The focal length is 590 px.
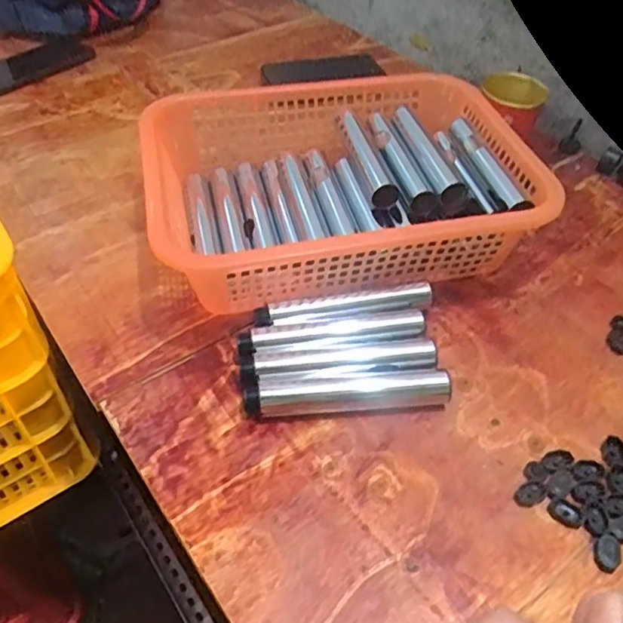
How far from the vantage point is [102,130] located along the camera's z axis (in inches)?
27.02

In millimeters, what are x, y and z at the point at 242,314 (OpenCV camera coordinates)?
(-58, 2, 497)

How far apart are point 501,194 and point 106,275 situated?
1.191 feet

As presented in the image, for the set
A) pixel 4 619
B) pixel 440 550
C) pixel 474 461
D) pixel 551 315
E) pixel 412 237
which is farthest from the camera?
pixel 4 619

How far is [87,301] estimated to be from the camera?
20.11 inches

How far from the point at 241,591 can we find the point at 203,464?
0.090 metres

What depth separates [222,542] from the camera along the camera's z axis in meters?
0.371

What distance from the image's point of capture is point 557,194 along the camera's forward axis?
47.3cm

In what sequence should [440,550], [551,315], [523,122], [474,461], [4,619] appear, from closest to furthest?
[440,550] → [474,461] → [551,315] → [523,122] → [4,619]

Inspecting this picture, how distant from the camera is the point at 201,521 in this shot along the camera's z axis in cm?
38.0

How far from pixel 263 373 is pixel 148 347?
0.107 metres

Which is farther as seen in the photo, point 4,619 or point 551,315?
point 4,619

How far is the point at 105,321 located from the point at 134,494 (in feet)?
1.864

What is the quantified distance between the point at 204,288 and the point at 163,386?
0.082 m

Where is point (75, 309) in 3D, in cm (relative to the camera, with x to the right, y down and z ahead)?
(-20.3, -0.2, 50.3)

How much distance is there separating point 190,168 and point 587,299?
0.408 meters

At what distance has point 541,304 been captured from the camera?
1.705 feet

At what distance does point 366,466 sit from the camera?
409 millimetres

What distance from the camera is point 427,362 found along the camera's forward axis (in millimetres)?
448

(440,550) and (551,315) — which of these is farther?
(551,315)

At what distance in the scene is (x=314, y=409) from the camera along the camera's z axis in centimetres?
43.4

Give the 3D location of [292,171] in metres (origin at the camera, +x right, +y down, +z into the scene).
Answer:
(-0.020, -0.144, 0.604)
